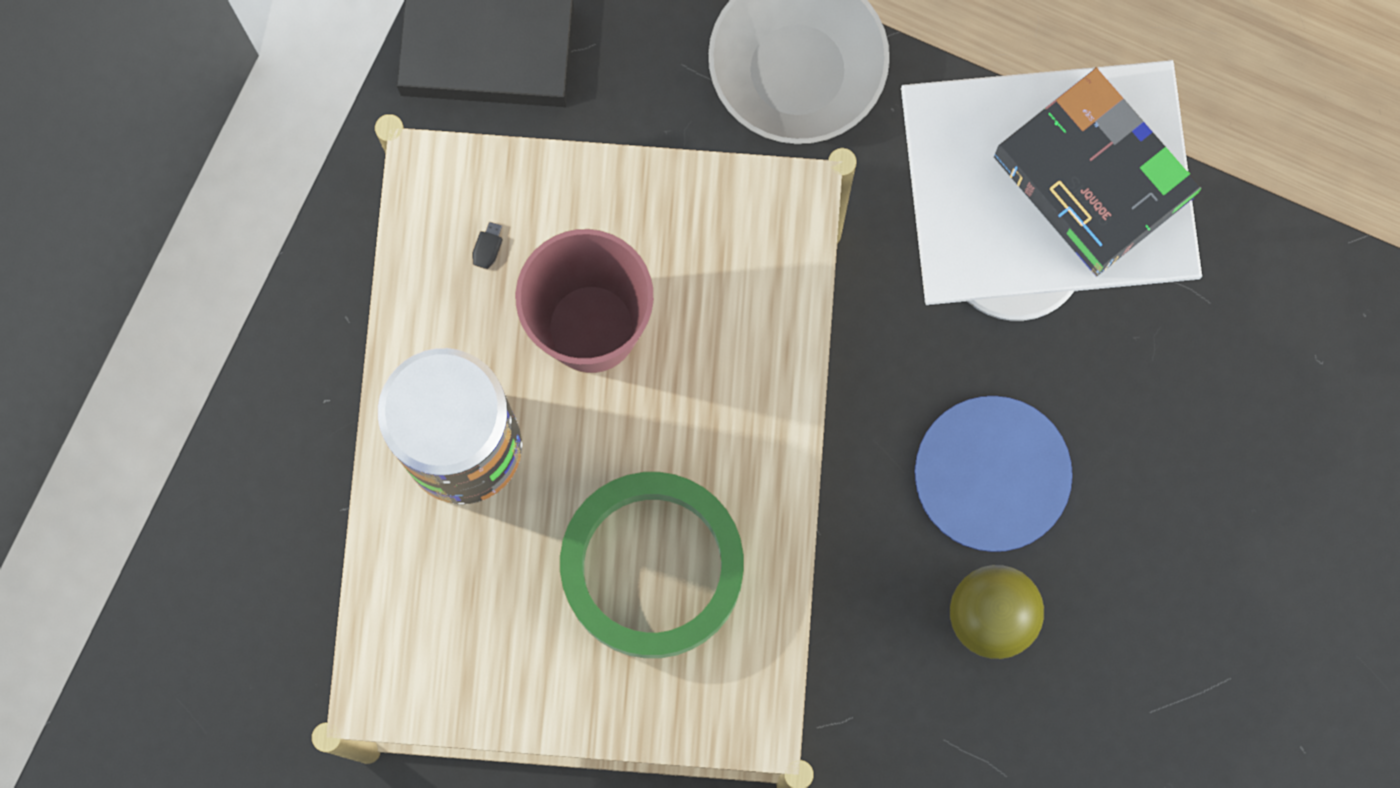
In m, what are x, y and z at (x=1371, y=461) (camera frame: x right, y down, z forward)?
(0.420, 0.042, 1.637)

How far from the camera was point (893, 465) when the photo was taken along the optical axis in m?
1.637

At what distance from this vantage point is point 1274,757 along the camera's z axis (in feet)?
5.264

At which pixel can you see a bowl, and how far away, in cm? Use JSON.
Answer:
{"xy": [799, 65], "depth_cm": 167.9}

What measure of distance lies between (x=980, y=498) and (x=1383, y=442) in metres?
0.256

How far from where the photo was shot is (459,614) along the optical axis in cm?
144.5

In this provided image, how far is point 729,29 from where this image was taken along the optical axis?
1.665 meters

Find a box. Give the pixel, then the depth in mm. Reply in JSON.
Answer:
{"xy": [1096, 171], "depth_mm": 1457}

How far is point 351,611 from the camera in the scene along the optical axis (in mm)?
1446

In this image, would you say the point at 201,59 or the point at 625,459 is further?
the point at 201,59

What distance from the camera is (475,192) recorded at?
1.487 meters

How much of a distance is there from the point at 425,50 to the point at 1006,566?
489mm

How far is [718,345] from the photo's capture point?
4.827 feet

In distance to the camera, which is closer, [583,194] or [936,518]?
[583,194]

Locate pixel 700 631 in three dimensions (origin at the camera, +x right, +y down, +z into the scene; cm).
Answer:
(0.0, 12.9, 141.9)

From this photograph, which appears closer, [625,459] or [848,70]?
[625,459]

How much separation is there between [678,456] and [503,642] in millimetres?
142

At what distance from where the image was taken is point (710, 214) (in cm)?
148.5

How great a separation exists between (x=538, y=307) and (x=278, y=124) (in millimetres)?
1261
